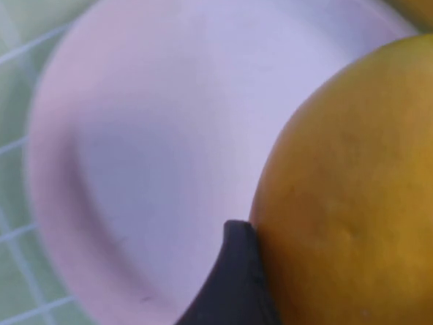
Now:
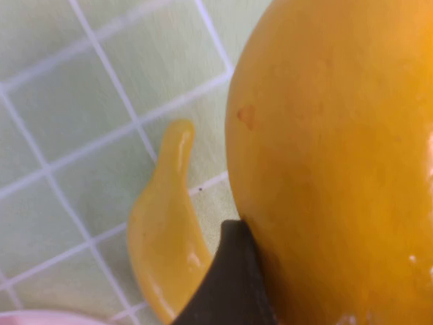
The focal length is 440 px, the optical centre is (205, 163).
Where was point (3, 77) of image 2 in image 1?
out of view
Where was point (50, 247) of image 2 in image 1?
out of view
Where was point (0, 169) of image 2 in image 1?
out of view
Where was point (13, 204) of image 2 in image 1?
out of view
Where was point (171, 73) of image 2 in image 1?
out of view
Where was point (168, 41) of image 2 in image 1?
out of view
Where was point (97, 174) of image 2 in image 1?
out of view
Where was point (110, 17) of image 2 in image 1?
out of view
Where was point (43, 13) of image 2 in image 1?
out of view
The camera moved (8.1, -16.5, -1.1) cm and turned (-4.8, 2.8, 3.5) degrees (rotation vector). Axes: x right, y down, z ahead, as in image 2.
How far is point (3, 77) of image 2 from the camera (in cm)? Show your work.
Match in image 1: out of view, so can't triangulate
Depth ≈ 19.3 cm
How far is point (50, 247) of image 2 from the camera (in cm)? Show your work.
Match in image 1: out of view, so can't triangulate
Depth ≈ 20.8 cm
